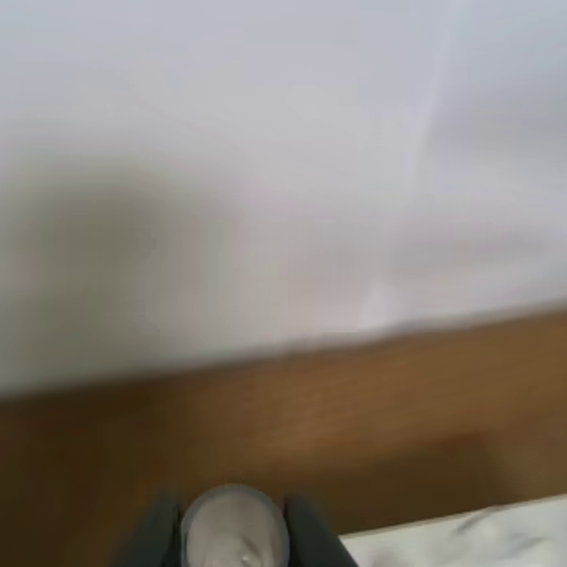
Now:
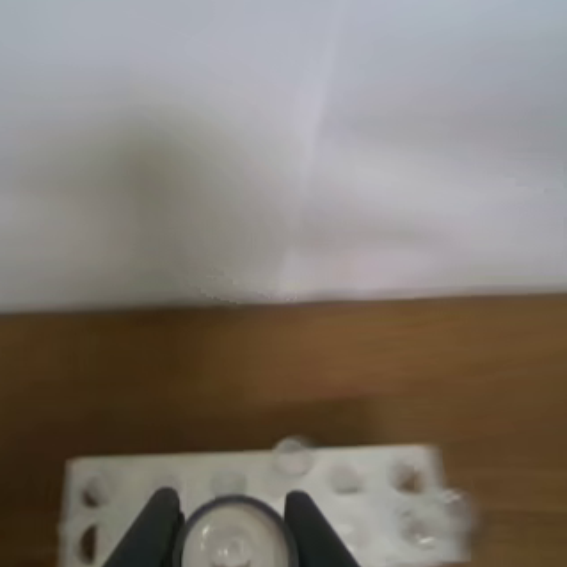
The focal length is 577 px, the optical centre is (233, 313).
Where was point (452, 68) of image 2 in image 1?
out of view
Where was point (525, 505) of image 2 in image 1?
out of view
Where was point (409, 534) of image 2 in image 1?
out of view
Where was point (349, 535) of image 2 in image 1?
out of view
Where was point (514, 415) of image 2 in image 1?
out of view
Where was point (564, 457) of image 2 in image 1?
out of view
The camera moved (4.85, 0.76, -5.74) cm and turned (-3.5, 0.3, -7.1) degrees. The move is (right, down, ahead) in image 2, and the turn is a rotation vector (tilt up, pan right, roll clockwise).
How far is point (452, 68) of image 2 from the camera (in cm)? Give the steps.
In image 1: out of view, so can't triangulate
Depth by eye ≈ 27.2 cm
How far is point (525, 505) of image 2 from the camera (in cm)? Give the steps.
In image 1: out of view, so can't triangulate
Depth by eye ≈ 37.3 cm
